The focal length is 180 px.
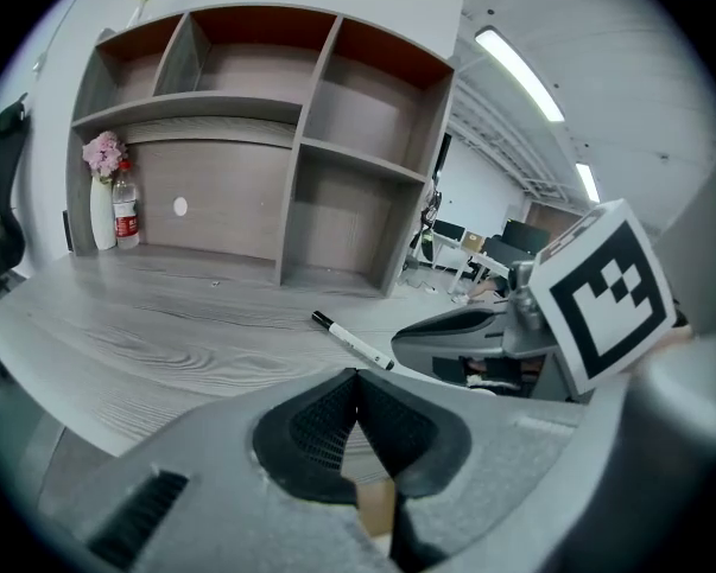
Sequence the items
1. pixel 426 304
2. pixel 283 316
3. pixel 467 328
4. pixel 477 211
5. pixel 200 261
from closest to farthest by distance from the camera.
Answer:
pixel 467 328, pixel 283 316, pixel 200 261, pixel 426 304, pixel 477 211

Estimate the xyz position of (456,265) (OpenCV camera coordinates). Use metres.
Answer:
(2.177, -0.468, 3.664)

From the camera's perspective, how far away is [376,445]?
0.08 metres

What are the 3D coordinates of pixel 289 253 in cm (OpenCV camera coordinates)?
(-17.8, -8.6, 44.1)

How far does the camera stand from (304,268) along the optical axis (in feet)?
1.46

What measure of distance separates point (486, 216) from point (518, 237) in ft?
7.64

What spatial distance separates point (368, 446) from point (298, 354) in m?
0.14

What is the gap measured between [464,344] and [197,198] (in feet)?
1.87

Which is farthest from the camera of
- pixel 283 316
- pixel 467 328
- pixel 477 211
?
pixel 477 211

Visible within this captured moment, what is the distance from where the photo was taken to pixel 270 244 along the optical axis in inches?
16.63

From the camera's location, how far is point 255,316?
255 mm

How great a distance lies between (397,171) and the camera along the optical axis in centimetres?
29.2

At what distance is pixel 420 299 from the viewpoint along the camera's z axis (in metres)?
2.16

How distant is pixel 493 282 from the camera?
2.19 metres

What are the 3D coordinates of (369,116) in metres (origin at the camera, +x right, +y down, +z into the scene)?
(0.029, -0.401, 0.326)

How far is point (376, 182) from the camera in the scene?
41.0cm

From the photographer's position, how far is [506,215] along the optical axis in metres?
3.67

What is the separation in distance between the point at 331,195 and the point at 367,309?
0.28 m

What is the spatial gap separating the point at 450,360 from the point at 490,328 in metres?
0.04

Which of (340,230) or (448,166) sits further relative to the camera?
(448,166)

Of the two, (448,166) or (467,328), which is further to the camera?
(448,166)

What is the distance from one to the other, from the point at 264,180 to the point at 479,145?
4.30 metres

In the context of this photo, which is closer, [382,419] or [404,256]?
[382,419]
